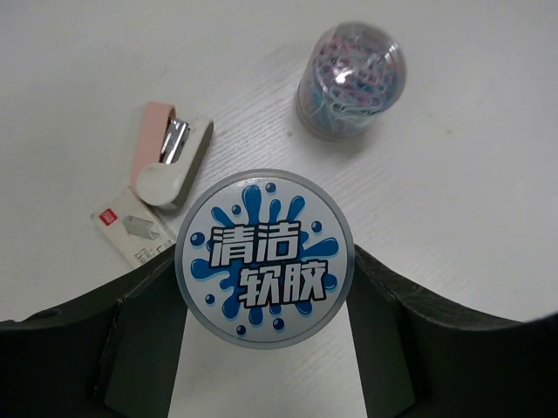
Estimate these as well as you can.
Input: Tell me how far into the scene point (37, 55) sits, measured from the camera. Give it in centimetres. Digits only.
Output: 22.5
Input: Which is nearest the camera out of the round blue-and-white roll located at (264, 257) and the pink-and-white stapler located at (170, 160)?
Output: round blue-and-white roll
Input: point (300, 333) further from lens than the small staple packet located at (131, 229)
(yes/no)
Output: no
Input: Which is nearer in depth, point (499, 161) or point (19, 206)?
Output: point (19, 206)
Input: depth from camera for point (47, 119)
Give it in centimetres. Digits only.
Output: 22.2
Input: Is the separation between point (355, 222) and the camera under 50cm? (yes/no)
Output: yes
Input: Estimate the distance that separates the pink-and-white stapler located at (170, 160) and point (19, 206). Give it in centimetres. Digits only.
Output: 10.3
Input: Point (424, 205) — depth (centimetres)? Digits only.
Output: 25.2
